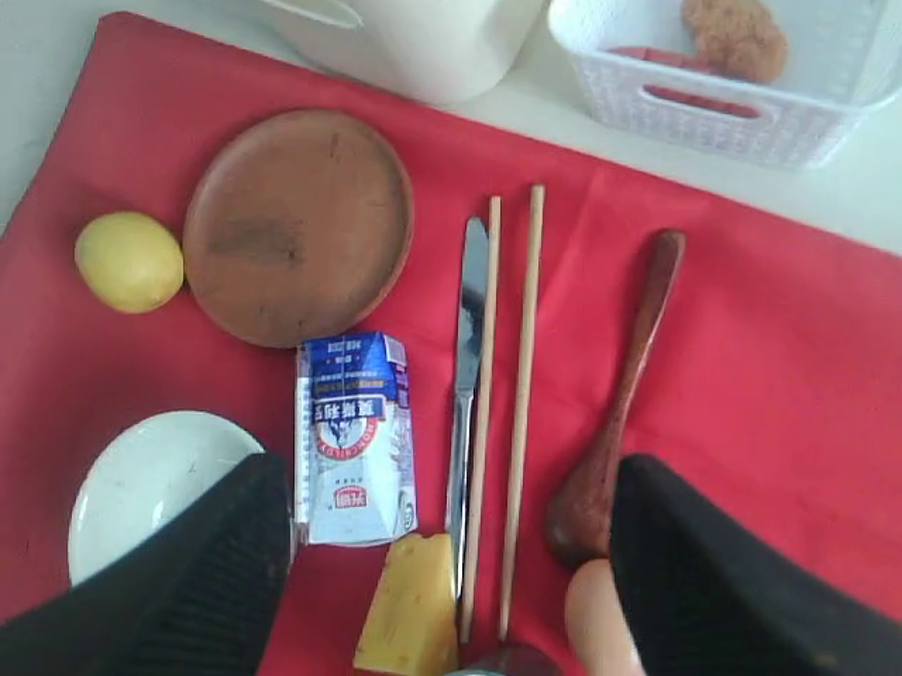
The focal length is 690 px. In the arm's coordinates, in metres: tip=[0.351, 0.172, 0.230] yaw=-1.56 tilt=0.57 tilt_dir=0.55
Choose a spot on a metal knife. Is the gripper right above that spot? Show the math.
Metal knife: pixel (474, 280)
Spot straight below the gripper: (591, 438)
Gap right in the image ≈ -0.064 m
Gap up in the image ≈ 0.084 m
Image right, in the arm's axes = (cos(yaw), sin(yaw)) = (cos(-1.56), sin(-1.56)) = (0.011, -1.000)
Image up, in the arm's axes = (-sin(yaw), cos(yaw)) = (1.000, 0.011)
Move = gap right × image right + gap up × image up = -0.064 × (0.011, -1.000) + 0.084 × (1.000, 0.011) = (0.083, 0.065) m
New position = tip + move = (0.351, 0.172) + (0.083, 0.065) = (0.434, 0.237) m
Distance to move = √(0.083² + 0.065²) = 0.105 m
Lined up (within 0.02 m)? 0.105 ≥ 0.02, so no
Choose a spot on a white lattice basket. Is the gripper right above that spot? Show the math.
White lattice basket: pixel (843, 66)
Spot straight below the gripper: (591, 438)
Gap right in the image ≈ 0.125 m
Gap up in the image ≈ 0.190 m
Image right, in the arm's axes = (cos(yaw), sin(yaw)) = (cos(-1.56), sin(-1.56)) = (0.011, -1.000)
Image up, in the arm's axes = (-sin(yaw), cos(yaw)) = (1.000, 0.011)
Move = gap right × image right + gap up × image up = 0.125 × (0.011, -1.000) + 0.190 × (1.000, 0.011) = (0.191, -0.123) m
New position = tip + move = (0.351, 0.172) + (0.191, -0.123) = (0.542, 0.049) m
Distance to move = √(0.191² + (-0.123)²) = 0.227 m
Lined up (within 0.02 m)? 0.227 ≥ 0.02, so no
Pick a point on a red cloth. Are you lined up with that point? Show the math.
Red cloth: pixel (768, 400)
Spot straight below the gripper: (591, 438)
Gap right in the image ≈ 0.082 m
Gap up in the image ≈ 0.020 m
Image right, in the arm's axes = (cos(yaw), sin(yaw)) = (cos(-1.56), sin(-1.56)) = (0.011, -1.000)
Image up, in the arm's axes = (-sin(yaw), cos(yaw)) = (1.000, 0.011)
Move = gap right × image right + gap up × image up = 0.082 × (0.011, -1.000) + 0.020 × (1.000, 0.011) = (0.021, -0.082) m
New position = tip + move = (0.351, 0.172) + (0.021, -0.082) = (0.372, 0.090) m
Distance to move = √(0.021² + (-0.082)²) = 0.085 m
Lined up (within 0.02 m)? 0.085 ≥ 0.02, so no
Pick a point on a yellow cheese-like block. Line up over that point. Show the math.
Yellow cheese-like block: pixel (409, 640)
Spot straight below the gripper: (591, 438)
Gap right in the image ≈ -0.079 m
Gap up in the image ≈ -0.091 m
Image right, in the arm's axes = (cos(yaw), sin(yaw)) = (cos(-1.56), sin(-1.56)) = (0.011, -1.000)
Image up, in the arm's axes = (-sin(yaw), cos(yaw)) = (1.000, 0.011)
Move = gap right × image right + gap up × image up = -0.079 × (0.011, -1.000) + (-0.091) × (1.000, 0.011) = (-0.092, 0.078) m
New position = tip + move = (0.351, 0.172) + (-0.092, 0.078) = (0.259, 0.250) m
Distance to move = √((-0.092)² + 0.078²) = 0.121 m
Lined up to begin with (within 0.02 m)? 0.121 ≥ 0.02, so no
